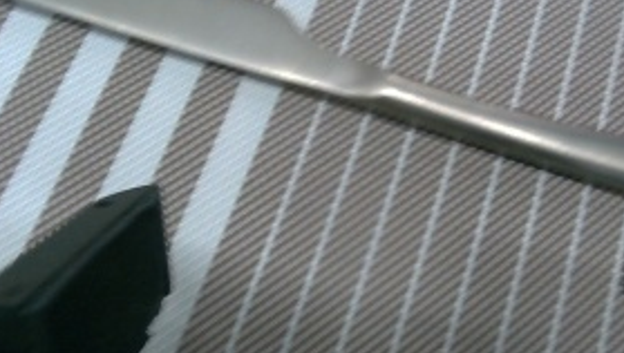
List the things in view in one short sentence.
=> A metal table knife lies on a striped cloth, with a black gripper finger at the edge.
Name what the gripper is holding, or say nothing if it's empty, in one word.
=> Nothing
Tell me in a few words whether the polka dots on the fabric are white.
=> It has stripes, not polka dots.
Please compute the straight-line distance between pixel column 334, row 307 and the silver table knife @ column 347, row 74. Answer in a sentence.
=> It comes to 6.2cm.
